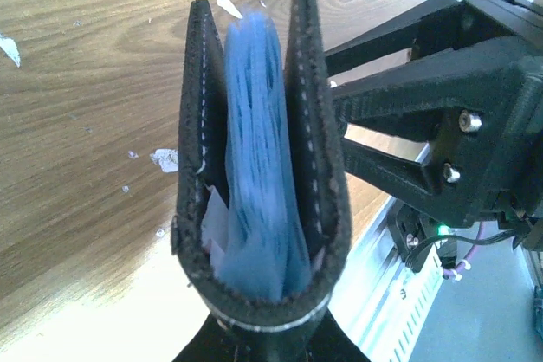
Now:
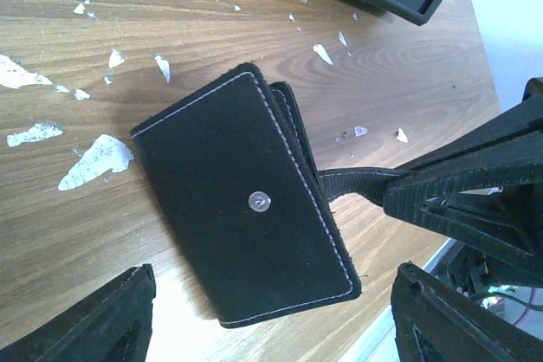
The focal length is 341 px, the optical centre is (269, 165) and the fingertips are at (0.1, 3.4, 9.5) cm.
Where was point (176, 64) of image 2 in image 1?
[26, 42]
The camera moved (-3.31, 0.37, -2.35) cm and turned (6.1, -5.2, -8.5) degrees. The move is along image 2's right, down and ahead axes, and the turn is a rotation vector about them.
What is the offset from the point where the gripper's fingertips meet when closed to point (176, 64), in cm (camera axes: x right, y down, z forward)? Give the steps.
In image 1: (26, 42)
Lens distortion: small
Corrected for the turn = (26, 42) rotated by (-6.1, 5.2, 8.5) degrees = (93, 58)
Disparity in x = 93 - 176 = -83 px
Pixels from centre = 93 - 269 = -176 px
Depth = (focal length · move right - pixels from centre · move ahead) / disparity = (341 · (-3.31) - (-176) · (-2.35)) / (-83) = (-1128.71 - 413.6) / (-83) = -1542.31 / (-83) = 18.6 cm
Right of the camera = (x - centre x) · depth / focal length = (176 - 269) · 18.6 / 341 = -5.1 cm
Down from the camera = (y - centre y) · depth / focal length = (64 - 165) · 18.6 / 341 = -5.5 cm
Offset = (right, down, depth) - fingertips = (-5.1, -5.5, 18.6) - (0.1, 3.4, 9.5) = (-5.2, -8.9, 9.1) cm
If I closed now, would that point be between the fingertips? no
